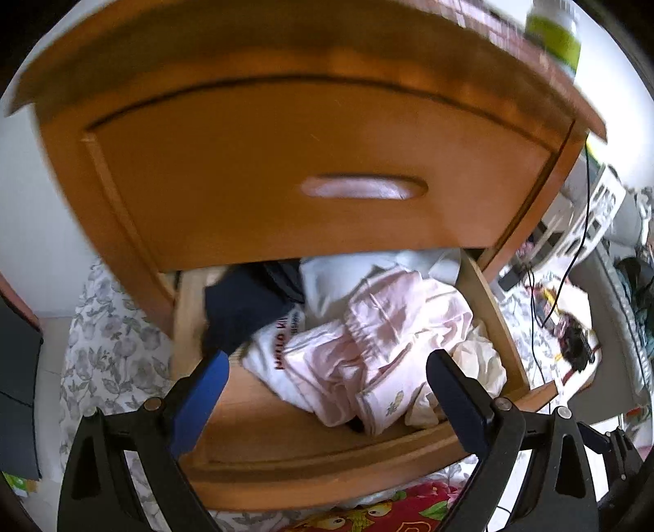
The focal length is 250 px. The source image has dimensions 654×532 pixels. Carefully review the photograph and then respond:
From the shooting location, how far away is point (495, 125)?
0.128 metres

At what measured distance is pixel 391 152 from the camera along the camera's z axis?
5.83 inches

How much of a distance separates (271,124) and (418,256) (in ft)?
0.882

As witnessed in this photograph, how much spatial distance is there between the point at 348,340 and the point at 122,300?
21.69 inches

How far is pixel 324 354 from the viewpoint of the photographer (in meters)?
0.227

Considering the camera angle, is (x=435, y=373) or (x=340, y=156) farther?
(x=340, y=156)

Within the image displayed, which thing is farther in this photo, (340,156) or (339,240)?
(339,240)

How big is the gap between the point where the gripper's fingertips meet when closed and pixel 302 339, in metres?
0.105

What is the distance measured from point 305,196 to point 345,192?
0.094 feet

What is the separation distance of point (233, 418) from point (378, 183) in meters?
0.256

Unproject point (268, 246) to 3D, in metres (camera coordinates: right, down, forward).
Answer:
(-0.047, -0.029, 0.202)

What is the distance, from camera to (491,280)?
32.0 cm

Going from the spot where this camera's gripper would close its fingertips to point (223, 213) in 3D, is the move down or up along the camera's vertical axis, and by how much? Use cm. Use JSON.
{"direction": "up", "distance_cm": 8.3}

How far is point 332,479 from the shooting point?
0.415 feet

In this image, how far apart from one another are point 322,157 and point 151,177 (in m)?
0.113

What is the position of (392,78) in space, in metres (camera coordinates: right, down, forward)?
(0.037, -0.113, 0.102)

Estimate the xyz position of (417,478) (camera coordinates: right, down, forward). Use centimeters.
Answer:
(6.3, 13.7, 12.6)

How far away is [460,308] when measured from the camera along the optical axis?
0.777 ft

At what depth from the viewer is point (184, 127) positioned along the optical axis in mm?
105

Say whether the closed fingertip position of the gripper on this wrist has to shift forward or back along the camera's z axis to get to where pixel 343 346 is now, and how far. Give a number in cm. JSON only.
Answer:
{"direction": "forward", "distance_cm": 9.2}

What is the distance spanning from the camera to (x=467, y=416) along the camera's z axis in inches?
2.72

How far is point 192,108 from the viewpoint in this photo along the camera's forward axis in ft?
0.319

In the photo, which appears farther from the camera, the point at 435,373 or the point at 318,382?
the point at 318,382

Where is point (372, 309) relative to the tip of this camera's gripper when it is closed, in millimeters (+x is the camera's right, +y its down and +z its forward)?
(42, -9, 90)

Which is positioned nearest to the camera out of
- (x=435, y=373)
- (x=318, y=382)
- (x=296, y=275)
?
(x=435, y=373)

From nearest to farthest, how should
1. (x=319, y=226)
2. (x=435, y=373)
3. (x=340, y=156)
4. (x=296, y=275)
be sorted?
(x=435, y=373), (x=340, y=156), (x=319, y=226), (x=296, y=275)

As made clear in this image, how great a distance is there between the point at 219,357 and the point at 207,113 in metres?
0.126
